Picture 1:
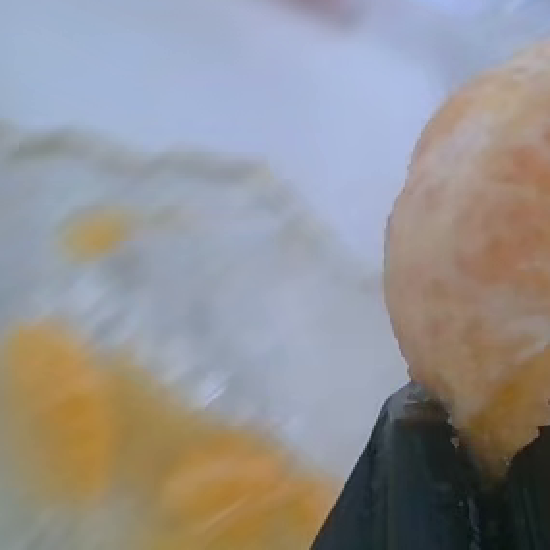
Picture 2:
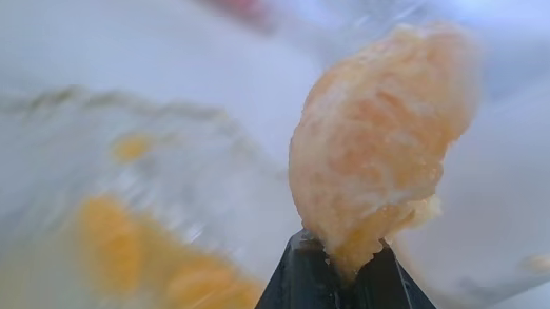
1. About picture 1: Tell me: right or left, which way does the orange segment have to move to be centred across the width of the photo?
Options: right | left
right
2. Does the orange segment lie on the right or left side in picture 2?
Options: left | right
left
